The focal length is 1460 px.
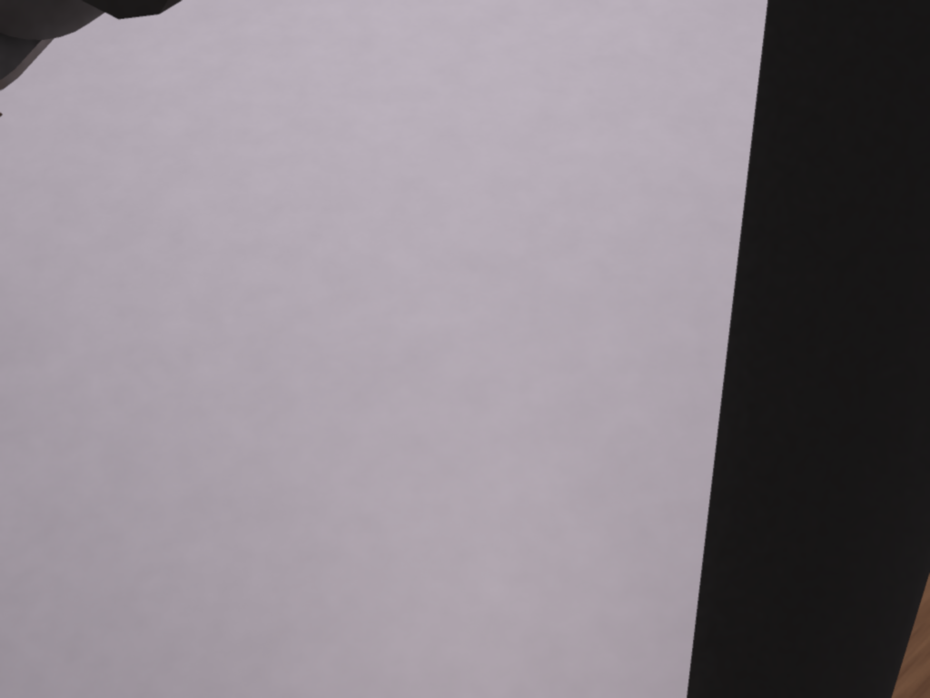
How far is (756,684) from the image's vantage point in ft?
1.311

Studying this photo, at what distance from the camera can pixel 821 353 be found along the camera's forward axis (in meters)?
0.306

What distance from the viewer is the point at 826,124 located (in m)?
0.270

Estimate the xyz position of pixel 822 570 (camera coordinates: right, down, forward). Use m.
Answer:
(0.087, 0.054, 0.355)

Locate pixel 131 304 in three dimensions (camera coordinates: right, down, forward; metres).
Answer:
(-0.429, -0.057, 1.878)

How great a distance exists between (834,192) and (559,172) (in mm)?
1766

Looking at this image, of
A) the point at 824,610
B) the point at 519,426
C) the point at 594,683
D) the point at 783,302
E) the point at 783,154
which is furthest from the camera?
the point at 519,426

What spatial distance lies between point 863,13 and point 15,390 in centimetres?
165.4

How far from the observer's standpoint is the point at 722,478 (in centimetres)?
36.6

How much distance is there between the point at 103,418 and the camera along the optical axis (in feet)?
5.720

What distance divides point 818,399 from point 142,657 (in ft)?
4.264

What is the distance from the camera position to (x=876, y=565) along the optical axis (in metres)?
0.354

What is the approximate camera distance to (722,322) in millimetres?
1814

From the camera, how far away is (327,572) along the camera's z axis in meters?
1.575

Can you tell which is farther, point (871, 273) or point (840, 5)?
point (871, 273)

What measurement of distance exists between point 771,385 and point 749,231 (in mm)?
37

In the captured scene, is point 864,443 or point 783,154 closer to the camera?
point 783,154

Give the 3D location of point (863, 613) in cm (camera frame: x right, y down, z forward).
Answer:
(10.0, 6.6, 36.8)

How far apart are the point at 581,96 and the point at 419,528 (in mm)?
813

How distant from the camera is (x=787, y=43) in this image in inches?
10.61

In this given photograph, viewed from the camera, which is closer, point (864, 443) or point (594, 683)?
point (864, 443)

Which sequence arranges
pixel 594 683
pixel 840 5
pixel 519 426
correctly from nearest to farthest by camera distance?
pixel 840 5, pixel 594 683, pixel 519 426

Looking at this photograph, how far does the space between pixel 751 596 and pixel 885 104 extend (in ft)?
0.522
